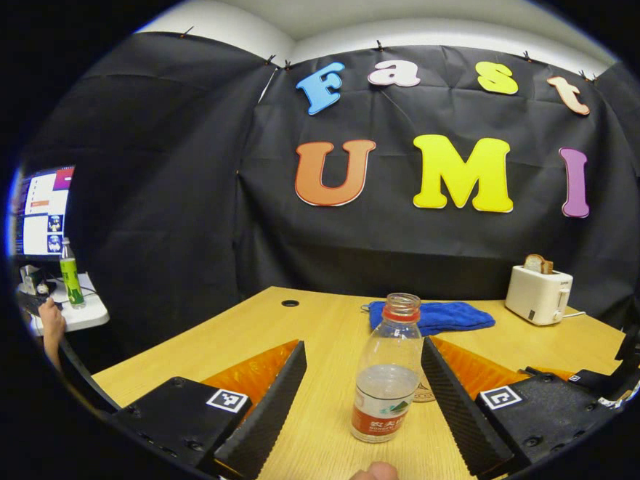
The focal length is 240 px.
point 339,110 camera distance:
79 centimetres
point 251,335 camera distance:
43 centimetres
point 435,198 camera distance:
63 centimetres
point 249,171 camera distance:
86 centimetres
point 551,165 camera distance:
47 centimetres
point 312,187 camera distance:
80 centimetres
